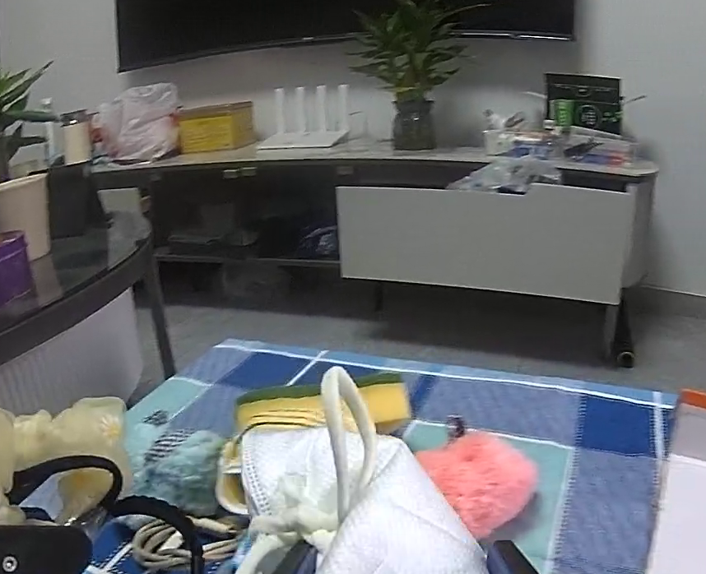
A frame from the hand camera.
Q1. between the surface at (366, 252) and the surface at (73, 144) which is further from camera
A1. surface at (73, 144)

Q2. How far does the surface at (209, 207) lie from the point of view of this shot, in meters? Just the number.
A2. 1.67

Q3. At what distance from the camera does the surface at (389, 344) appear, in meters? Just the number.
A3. 1.45

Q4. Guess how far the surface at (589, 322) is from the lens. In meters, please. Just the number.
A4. 1.53

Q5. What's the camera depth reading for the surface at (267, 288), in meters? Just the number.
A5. 1.74

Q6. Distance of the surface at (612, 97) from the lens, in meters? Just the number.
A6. 1.37

